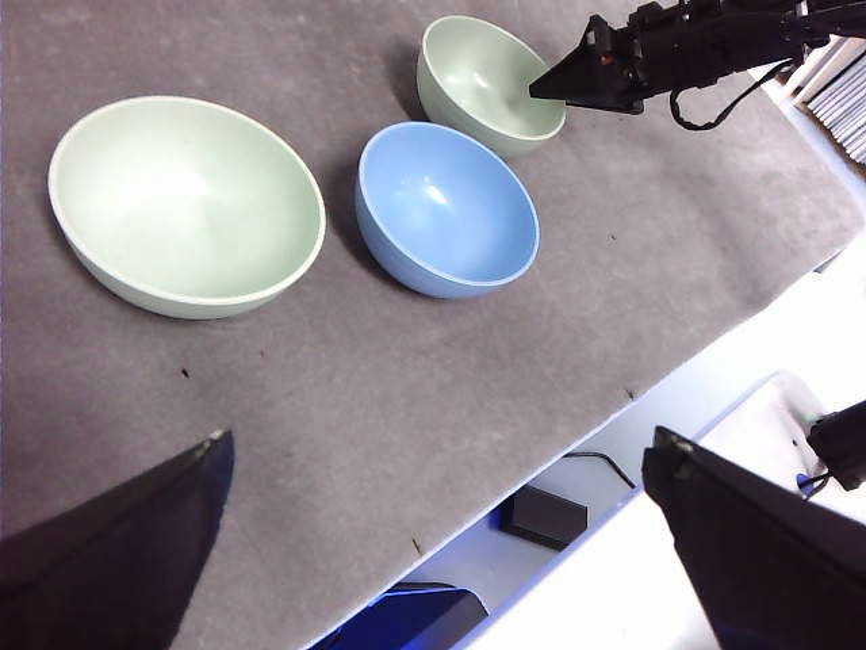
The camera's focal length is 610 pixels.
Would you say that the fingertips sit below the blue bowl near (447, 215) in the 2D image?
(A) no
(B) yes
B
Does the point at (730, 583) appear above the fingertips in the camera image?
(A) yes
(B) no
B
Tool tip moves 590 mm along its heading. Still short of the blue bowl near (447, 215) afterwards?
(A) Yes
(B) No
B
